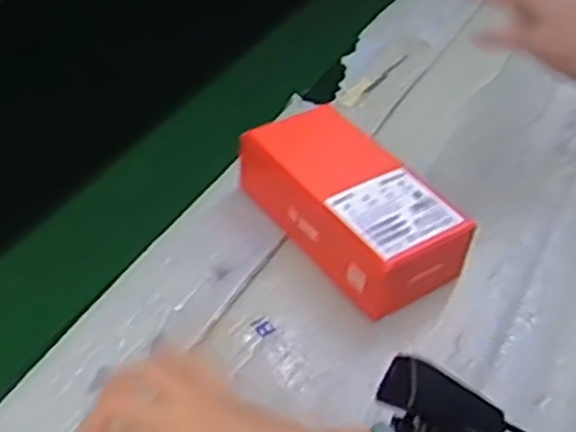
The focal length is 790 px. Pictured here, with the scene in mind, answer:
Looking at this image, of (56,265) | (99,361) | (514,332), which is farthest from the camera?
(56,265)

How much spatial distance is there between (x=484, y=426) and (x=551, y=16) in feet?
1.353

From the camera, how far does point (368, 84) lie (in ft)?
2.772

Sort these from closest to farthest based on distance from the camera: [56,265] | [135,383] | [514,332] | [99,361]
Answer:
[135,383], [99,361], [514,332], [56,265]

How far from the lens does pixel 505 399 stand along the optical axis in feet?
1.814

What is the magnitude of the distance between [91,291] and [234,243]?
1.084 feet

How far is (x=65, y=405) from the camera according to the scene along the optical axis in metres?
0.509

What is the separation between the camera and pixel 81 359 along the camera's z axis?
0.535 m

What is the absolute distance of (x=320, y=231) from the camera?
23.70 inches

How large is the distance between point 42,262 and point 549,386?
0.560 meters

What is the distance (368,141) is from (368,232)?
4.33 inches

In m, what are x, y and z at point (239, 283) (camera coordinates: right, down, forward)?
(-0.037, 0.051, 0.604)

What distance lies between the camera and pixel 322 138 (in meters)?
0.646

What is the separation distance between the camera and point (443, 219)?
0.589 m

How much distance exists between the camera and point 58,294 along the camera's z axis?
86.8 cm

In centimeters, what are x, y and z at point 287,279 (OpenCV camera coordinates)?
(0.0, 4.9, 60.9)

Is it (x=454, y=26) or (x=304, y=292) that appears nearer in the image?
(x=304, y=292)

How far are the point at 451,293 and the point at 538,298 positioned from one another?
0.233 feet

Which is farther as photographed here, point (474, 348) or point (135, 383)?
point (474, 348)

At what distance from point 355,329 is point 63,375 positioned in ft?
0.686

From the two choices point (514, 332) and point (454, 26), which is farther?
point (454, 26)

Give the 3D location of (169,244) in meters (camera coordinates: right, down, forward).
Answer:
(-0.092, 0.022, 0.612)

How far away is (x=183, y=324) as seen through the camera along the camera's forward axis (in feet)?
1.853
